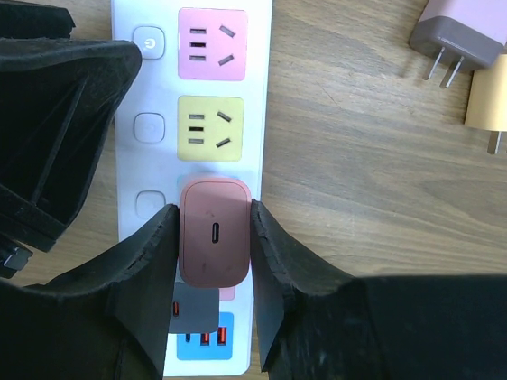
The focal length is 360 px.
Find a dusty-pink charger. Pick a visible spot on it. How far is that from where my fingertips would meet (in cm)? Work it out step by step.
Where the fingertips would meet: pixel (214, 212), depth: about 14.9 cm
Dusty-pink charger: pixel (214, 245), depth: about 13.7 cm
Forward = object depth - fingertip depth = 13.7 - 14.9 = -1.2 cm
Right of the fingertips: about 0.0 cm
Down from the fingertips: about 1.2 cm
Distance = sqrt(forward^2 + right^2 + down^2) = sqrt((-1.2)^2 + 0.0^2 + 1.2^2) = 1.7 cm
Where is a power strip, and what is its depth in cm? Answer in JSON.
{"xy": [261, 140], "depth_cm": 19.1}
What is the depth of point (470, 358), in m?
0.029
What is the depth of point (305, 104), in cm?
21.6
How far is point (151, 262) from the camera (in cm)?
9.4
